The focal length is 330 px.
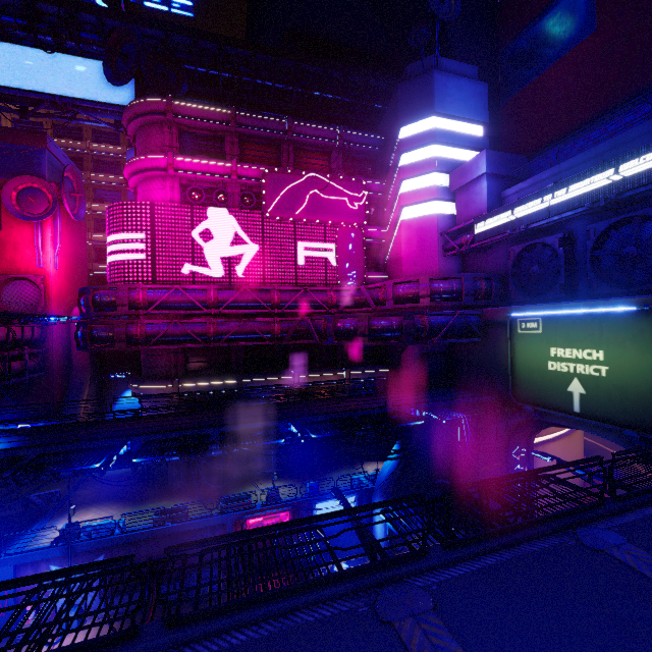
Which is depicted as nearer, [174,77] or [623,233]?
[623,233]

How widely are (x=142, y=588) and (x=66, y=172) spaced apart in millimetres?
39612

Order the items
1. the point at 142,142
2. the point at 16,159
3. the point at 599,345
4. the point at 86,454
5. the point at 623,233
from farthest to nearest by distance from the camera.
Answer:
the point at 16,159 → the point at 142,142 → the point at 623,233 → the point at 599,345 → the point at 86,454

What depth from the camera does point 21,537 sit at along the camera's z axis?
22.2m

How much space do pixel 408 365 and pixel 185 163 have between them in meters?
24.7

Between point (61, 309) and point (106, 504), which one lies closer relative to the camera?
point (106, 504)

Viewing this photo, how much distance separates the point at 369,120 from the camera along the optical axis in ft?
131

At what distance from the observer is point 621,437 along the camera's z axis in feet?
50.5

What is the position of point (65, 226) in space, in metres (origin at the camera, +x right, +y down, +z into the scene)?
(-27.50, -10.49, 34.44)

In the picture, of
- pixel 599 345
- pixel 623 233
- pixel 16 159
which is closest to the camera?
pixel 599 345

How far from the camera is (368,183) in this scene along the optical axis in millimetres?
32344

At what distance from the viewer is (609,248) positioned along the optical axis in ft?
58.8

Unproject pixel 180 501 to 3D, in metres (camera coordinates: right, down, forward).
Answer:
(-11.40, 13.81, 25.61)

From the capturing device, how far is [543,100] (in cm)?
2803

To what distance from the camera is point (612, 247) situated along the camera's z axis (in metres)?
17.8

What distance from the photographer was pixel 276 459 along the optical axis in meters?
30.5

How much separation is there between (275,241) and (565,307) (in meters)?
21.6

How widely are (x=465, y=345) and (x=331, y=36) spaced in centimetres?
6087

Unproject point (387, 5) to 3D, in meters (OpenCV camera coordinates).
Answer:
(7.48, -38.88, 39.56)

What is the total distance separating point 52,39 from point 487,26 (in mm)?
44271

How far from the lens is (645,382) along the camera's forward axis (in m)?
14.0

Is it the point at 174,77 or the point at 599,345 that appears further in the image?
the point at 174,77

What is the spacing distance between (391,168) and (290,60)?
55.7 ft
